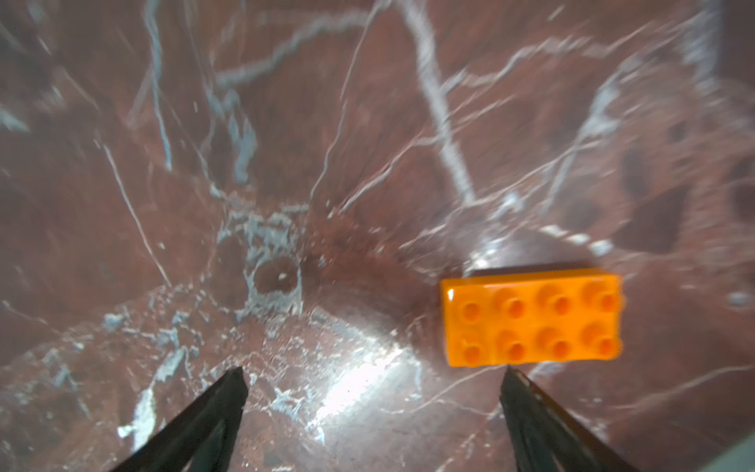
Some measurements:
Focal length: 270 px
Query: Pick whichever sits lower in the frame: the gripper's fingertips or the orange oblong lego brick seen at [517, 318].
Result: the gripper's fingertips
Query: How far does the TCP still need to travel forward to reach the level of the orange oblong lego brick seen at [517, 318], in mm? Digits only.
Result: 14
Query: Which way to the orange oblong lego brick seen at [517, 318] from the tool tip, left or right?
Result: right
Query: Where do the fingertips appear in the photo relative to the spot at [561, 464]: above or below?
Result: above
